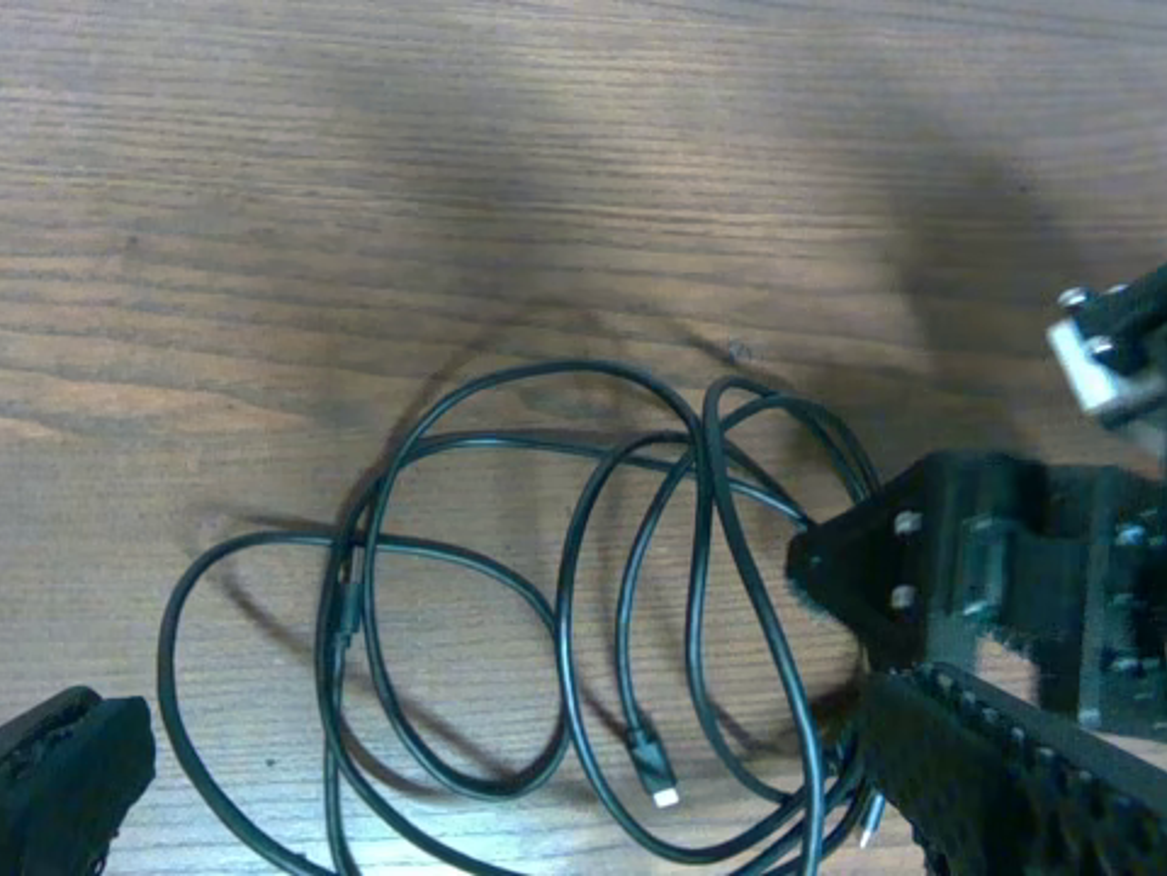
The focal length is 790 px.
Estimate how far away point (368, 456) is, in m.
0.292
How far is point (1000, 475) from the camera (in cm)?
19.8
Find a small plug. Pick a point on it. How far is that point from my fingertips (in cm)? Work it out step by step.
Where the fingertips would meet: at (494, 719), depth ≈ 9.5 cm
Small plug: at (650, 757), depth ≈ 28.0 cm
Forward = object depth − fingertip depth = 28.0 − 9.5 = 18.5 cm
Right of the fingertips ≈ 5.4 cm
Down from the fingertips ≈ 7.9 cm
Total distance = √(forward² + right² + down²) = √(18.5² + 5.4² + 7.9²) = 20.8 cm
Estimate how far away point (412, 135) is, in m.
0.325
